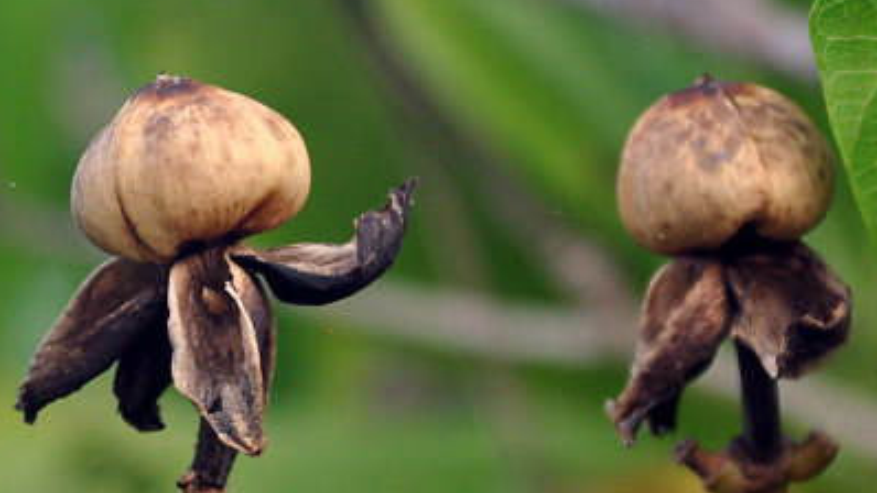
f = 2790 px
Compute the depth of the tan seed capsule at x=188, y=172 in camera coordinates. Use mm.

207 millimetres.

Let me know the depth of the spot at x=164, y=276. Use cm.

21.6 centimetres.

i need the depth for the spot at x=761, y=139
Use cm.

21.8 centimetres.

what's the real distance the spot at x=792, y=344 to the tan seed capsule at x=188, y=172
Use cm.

4.9 centimetres.

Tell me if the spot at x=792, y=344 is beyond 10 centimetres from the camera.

Yes.

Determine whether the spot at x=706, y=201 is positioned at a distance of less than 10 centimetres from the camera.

No.

